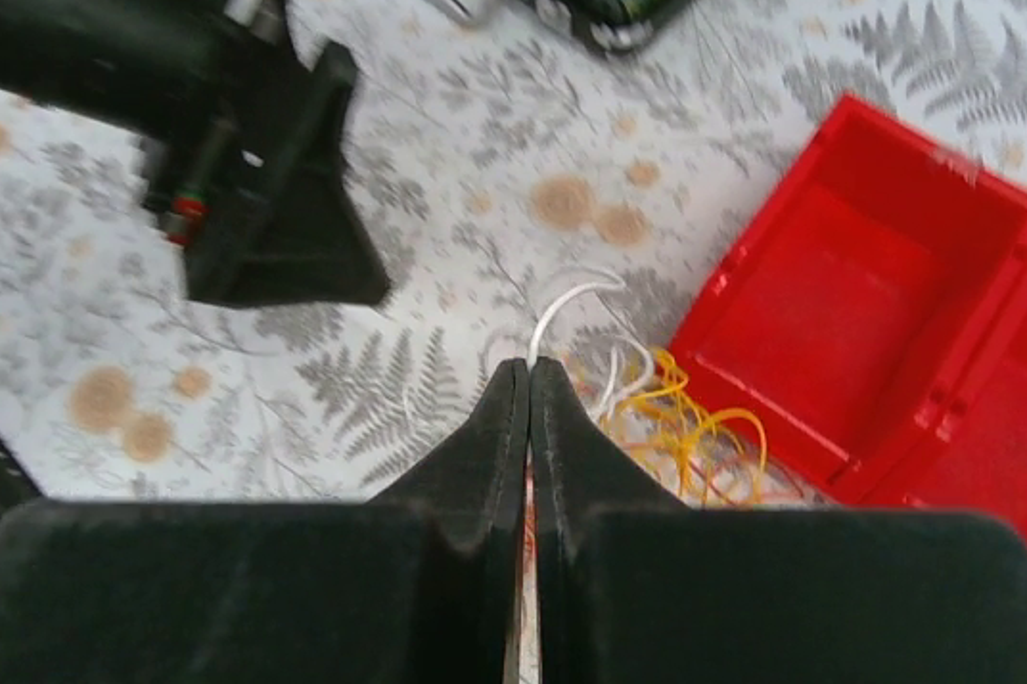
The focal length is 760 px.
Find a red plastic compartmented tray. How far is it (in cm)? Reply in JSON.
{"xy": [842, 317], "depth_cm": 43.6}
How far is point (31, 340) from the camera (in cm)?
46.4
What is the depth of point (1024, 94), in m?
0.486
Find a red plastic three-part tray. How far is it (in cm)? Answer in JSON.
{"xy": [932, 336], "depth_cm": 39.6}
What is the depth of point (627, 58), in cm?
49.5
